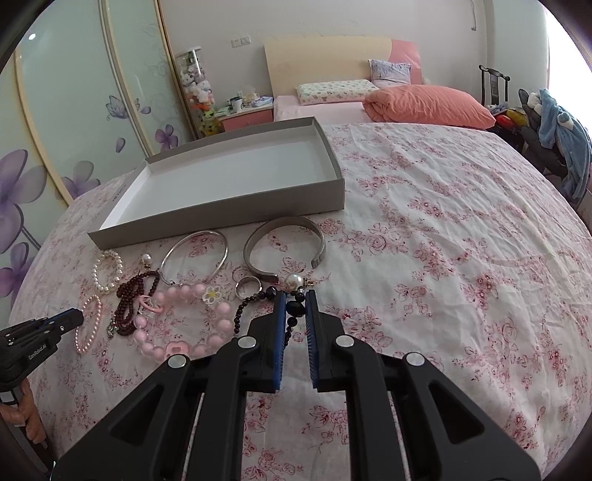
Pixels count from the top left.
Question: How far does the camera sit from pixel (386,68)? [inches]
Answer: approx. 59.5 in

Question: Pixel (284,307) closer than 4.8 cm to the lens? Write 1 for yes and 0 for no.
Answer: 0

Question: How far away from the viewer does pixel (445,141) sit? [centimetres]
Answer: approx. 31.1 cm

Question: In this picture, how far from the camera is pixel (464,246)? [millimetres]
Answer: approx. 164 mm

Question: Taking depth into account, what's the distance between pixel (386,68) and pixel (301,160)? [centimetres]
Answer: approx. 206.1 cm

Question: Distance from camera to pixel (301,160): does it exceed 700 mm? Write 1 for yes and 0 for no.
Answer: 0

